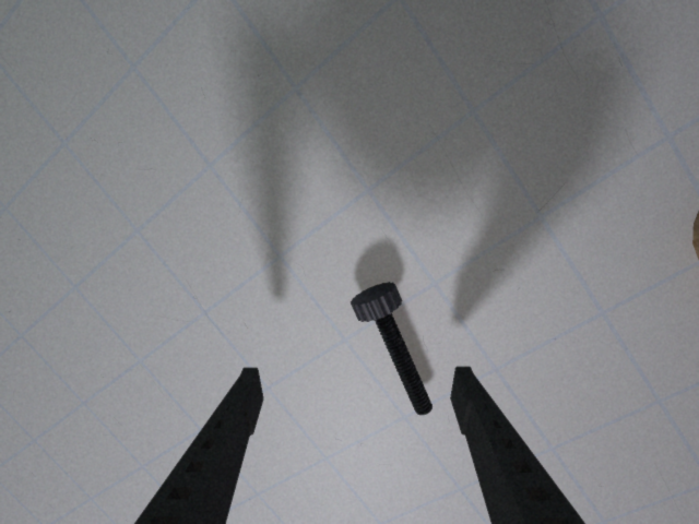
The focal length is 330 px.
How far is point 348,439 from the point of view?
6.29 inches

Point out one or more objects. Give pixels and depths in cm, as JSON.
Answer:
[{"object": "bolt", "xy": [378, 307], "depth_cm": 12.1}]

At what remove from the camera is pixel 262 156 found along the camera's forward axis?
0.434 feet

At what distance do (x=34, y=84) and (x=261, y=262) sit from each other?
118 mm

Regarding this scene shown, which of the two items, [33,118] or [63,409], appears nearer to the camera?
[33,118]

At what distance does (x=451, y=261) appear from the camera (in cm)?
13.3

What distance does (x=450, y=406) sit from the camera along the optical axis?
0.15 metres

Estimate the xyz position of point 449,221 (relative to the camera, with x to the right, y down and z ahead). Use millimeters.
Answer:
(39, -16, 129)

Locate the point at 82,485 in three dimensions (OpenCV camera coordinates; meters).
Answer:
(-0.153, 0.128, 0.191)

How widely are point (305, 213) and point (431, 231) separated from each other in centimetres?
5.1

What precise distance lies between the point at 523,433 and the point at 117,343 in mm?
196

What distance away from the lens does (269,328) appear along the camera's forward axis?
151mm

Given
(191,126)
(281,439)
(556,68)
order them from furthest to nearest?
1. (281,439)
2. (191,126)
3. (556,68)

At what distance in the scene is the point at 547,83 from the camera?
0.374ft

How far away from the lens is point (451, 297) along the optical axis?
13.6 cm

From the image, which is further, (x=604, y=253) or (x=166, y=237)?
(x=166, y=237)

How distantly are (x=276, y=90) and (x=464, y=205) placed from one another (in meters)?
0.08

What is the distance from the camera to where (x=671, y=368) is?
0.13 metres
